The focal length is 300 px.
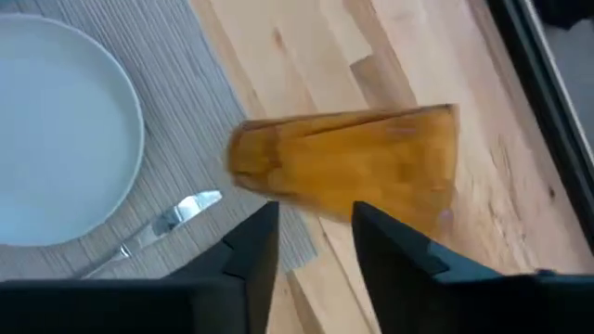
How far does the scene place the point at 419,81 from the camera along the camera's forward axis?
304 millimetres

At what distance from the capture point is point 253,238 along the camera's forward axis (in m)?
0.074

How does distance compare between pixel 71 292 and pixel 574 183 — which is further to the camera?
pixel 574 183

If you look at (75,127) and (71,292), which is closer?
(71,292)

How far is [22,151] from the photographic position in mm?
289

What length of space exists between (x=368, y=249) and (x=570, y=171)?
348 millimetres

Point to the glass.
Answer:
(353,172)

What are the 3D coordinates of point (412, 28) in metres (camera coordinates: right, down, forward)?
(0.117, -0.141, 0.302)

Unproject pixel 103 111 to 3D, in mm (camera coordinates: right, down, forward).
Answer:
(-190, -55, 293)

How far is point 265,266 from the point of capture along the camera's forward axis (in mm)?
80

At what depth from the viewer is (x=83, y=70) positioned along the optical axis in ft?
0.954

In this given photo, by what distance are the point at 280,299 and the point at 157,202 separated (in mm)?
158

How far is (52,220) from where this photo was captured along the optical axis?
0.292m

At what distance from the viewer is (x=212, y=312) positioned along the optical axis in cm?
4.3

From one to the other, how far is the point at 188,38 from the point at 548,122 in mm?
379

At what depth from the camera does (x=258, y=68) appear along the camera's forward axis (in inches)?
11.84

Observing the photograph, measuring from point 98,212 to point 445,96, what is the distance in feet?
1.201
